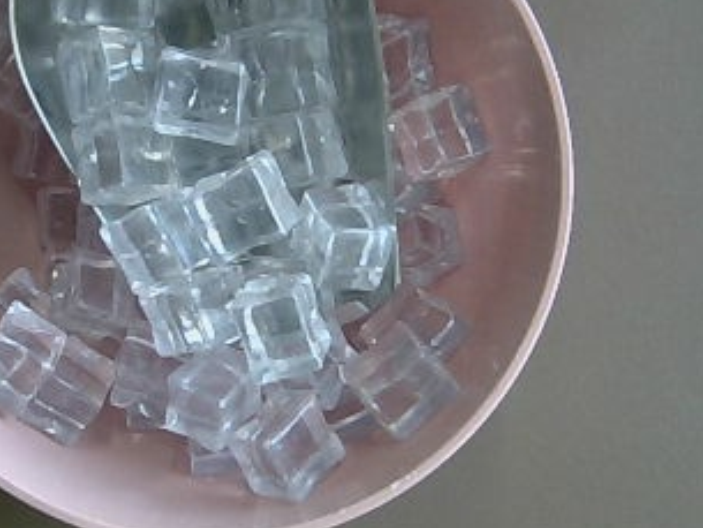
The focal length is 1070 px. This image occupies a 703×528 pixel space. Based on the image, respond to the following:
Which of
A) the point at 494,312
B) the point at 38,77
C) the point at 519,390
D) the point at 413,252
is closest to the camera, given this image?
the point at 38,77

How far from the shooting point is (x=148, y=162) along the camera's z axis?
29.4 cm

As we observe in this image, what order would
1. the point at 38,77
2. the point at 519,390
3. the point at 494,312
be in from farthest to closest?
1. the point at 519,390
2. the point at 494,312
3. the point at 38,77

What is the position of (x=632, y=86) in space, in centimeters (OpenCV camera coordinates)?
(10.0, -6.4, 40.2)

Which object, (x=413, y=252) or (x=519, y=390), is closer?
(x=413, y=252)

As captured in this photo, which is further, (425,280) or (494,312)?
(425,280)

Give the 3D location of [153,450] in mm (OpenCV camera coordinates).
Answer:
(-63, 60, 334)

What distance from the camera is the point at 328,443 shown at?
31.0cm

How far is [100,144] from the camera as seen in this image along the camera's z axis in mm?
293

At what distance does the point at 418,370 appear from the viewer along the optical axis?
1.021ft

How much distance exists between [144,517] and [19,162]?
5.25 inches

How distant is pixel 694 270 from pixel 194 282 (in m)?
0.197

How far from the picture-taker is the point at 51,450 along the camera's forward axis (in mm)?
310

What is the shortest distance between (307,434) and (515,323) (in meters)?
0.066

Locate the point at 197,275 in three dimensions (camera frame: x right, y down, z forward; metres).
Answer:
(-0.043, 0.003, 0.295)

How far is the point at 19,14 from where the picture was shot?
0.923 feet

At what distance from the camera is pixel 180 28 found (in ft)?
0.981

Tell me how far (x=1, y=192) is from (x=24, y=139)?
2.0 centimetres

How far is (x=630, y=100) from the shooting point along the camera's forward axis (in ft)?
1.319

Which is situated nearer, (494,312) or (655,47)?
(494,312)

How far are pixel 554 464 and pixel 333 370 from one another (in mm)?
121

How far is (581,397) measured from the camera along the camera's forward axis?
0.396m

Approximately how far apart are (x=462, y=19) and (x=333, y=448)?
0.429 feet
